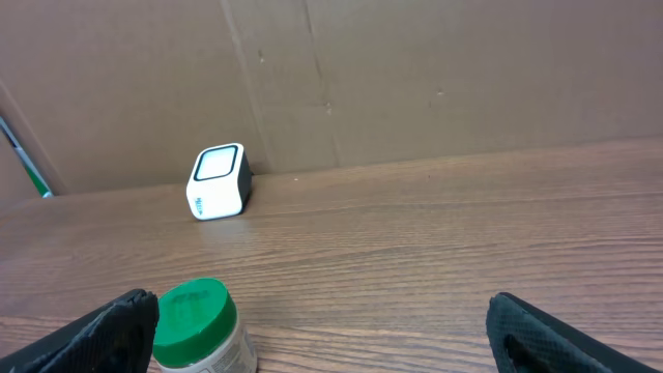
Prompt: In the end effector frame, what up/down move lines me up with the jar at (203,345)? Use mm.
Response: 129 down

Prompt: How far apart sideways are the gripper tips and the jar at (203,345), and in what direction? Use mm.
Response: 89 left

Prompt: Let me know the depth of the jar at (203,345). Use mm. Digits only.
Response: 235

